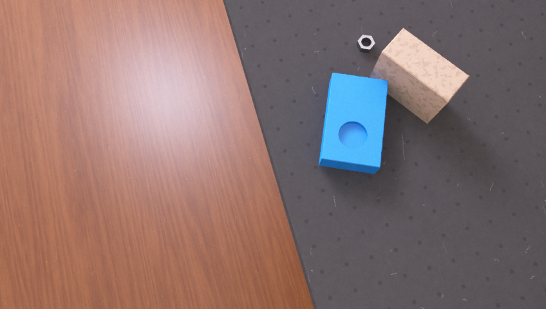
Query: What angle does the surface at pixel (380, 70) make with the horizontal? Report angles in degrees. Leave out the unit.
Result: 90
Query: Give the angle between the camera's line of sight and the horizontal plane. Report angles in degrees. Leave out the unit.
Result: 74
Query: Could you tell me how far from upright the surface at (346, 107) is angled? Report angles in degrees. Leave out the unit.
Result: 90
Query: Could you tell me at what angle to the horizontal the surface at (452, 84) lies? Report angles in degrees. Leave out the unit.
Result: 0
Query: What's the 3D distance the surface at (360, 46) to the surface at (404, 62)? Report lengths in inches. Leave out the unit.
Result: 2
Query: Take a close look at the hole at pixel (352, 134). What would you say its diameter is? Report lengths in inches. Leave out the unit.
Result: 1
